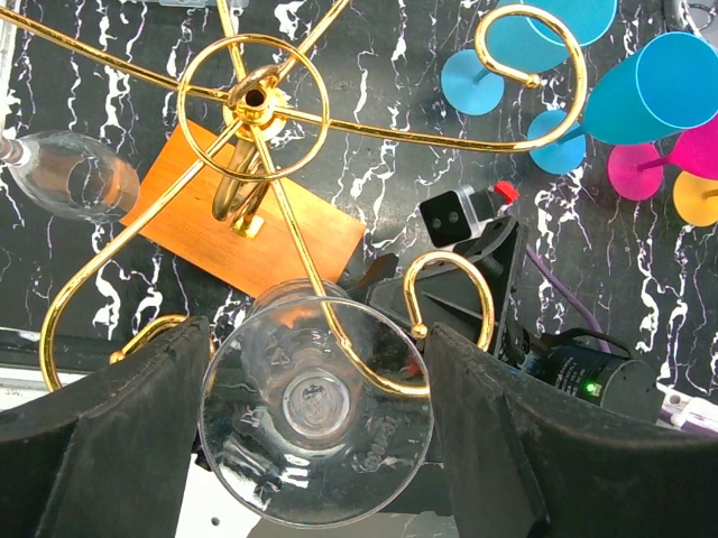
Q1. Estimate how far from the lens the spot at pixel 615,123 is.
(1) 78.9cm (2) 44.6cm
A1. 2

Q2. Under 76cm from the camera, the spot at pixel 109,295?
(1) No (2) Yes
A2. 2

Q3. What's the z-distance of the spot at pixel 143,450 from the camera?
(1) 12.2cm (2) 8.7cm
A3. 2

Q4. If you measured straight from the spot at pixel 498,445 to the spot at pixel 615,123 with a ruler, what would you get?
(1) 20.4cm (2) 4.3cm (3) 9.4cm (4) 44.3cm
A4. 4

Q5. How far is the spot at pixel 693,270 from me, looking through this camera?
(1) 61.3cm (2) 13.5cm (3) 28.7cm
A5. 1

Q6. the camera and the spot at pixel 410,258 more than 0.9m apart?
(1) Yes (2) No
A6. 2

